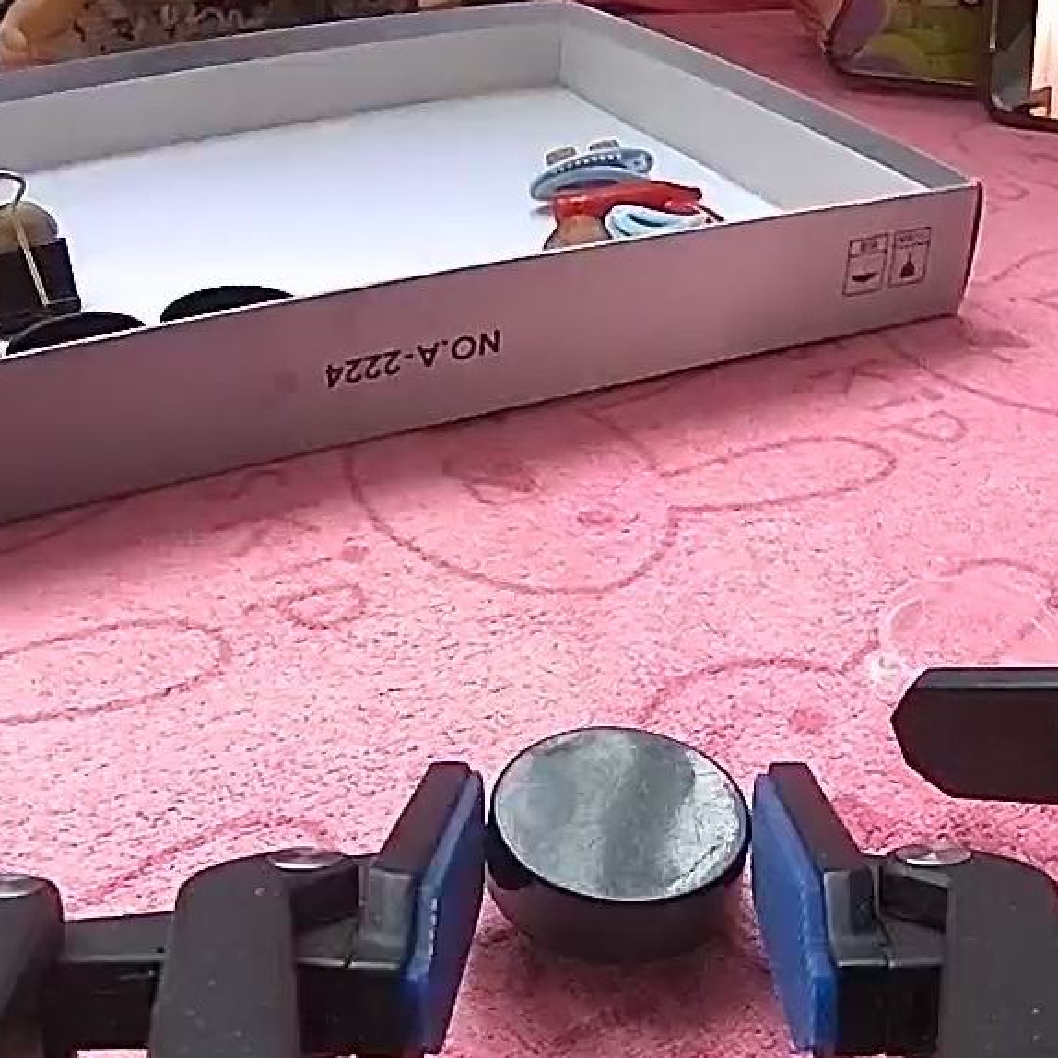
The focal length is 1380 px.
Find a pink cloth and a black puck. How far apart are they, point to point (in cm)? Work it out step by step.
Pink cloth: pixel (454, 594), depth ~ 23.6 cm
Black puck: pixel (620, 843), depth ~ 15.8 cm
Offset in the image plane ~ 3.7 cm
Depth offset = 23.6 - 15.8 = 7.8 cm
Straight-line distance = sqrt(offset in the image plane**2 + depth offset**2) = sqrt(3.7**2 + 7.8**2) = 8.6 cm
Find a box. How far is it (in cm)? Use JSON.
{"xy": [341, 391], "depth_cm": 26.7}
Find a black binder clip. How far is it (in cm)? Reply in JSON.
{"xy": [35, 288], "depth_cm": 31.4}
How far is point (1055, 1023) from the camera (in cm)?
7.7
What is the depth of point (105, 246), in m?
0.362
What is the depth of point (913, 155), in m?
0.352
